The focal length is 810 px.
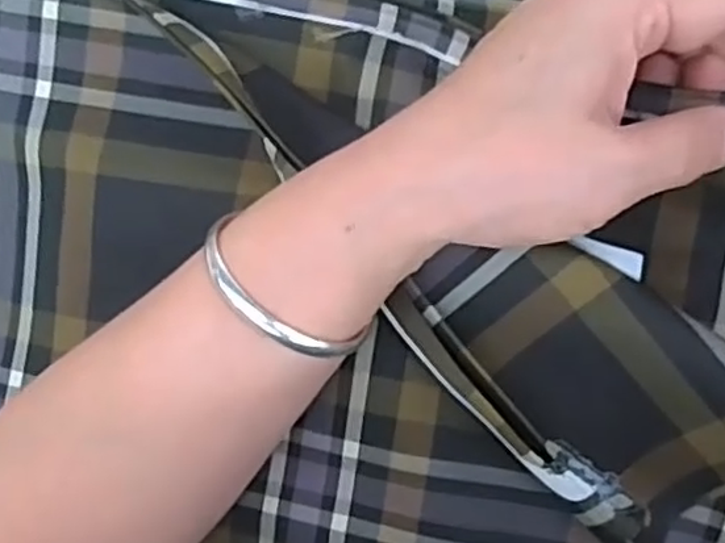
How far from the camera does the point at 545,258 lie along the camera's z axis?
0.892 ft

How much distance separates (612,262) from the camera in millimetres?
269

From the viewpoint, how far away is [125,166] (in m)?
0.302

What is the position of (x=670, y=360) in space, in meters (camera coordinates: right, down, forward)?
(0.099, 0.030, 0.266)

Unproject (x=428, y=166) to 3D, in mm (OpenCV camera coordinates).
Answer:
(17, -28, 225)

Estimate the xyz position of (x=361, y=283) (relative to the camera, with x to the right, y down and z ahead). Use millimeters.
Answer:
(-1, 4, 237)

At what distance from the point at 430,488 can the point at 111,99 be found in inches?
7.36

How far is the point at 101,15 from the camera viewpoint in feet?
1.000

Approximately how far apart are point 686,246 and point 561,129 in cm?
9.9

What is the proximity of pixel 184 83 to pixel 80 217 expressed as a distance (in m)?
0.064

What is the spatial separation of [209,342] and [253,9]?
0.131 metres

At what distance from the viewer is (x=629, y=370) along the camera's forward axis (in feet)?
0.891

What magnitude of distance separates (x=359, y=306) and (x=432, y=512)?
0.092m

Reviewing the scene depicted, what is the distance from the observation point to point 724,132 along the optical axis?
0.244 metres

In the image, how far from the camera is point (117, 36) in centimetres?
30.7

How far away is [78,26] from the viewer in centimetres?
30.7

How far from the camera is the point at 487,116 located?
222 mm
